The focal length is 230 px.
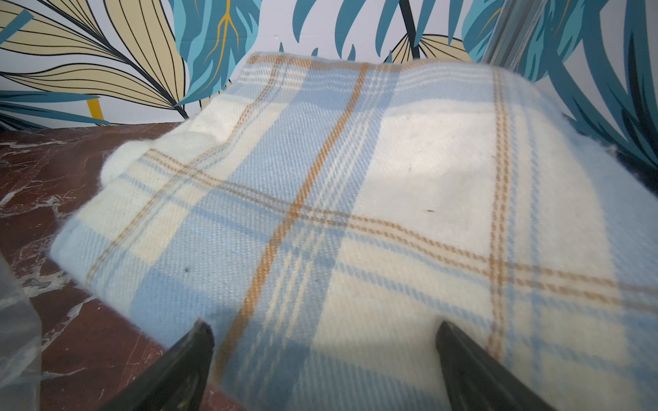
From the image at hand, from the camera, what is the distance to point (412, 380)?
0.274ft

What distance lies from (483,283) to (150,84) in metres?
0.504

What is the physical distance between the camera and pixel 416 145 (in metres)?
0.143

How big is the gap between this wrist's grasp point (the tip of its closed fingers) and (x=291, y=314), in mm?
16

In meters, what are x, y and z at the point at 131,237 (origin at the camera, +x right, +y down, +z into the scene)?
(-0.118, 0.020, 0.141)

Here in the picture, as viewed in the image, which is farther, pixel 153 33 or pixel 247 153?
pixel 153 33

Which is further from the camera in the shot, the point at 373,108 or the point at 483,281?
the point at 373,108

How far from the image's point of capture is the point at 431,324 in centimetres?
8.8

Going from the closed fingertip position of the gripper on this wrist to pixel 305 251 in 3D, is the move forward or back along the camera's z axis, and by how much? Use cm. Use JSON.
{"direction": "forward", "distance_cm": 2.1}

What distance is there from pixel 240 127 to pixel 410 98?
0.142 metres

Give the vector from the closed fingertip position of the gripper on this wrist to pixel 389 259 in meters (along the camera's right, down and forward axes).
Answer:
(0.029, -0.027, 0.007)

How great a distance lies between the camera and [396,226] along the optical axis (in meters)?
0.112

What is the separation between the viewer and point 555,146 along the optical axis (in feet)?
0.390

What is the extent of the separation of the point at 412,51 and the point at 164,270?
430 mm

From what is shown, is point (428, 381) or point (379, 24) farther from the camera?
point (379, 24)

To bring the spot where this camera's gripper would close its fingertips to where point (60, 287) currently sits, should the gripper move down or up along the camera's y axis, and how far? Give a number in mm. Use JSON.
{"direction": "down", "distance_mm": 23}

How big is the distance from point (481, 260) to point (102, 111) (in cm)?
57.8

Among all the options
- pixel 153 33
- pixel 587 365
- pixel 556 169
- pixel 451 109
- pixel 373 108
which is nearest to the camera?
pixel 587 365

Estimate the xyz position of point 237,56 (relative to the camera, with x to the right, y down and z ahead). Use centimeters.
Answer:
(-13.6, -21.6, 36.6)

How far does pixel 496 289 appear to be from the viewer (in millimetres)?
91

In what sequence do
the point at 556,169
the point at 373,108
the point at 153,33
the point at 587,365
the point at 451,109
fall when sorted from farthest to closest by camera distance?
the point at 153,33 → the point at 373,108 → the point at 451,109 → the point at 556,169 → the point at 587,365

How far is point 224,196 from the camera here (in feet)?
0.494

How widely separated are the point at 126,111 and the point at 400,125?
0.485 m

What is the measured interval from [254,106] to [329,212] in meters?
0.145

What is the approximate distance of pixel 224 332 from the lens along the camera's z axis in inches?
4.02

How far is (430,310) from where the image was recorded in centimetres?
9.0

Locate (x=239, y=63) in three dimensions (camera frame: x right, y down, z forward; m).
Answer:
(-0.135, -0.209, 0.373)
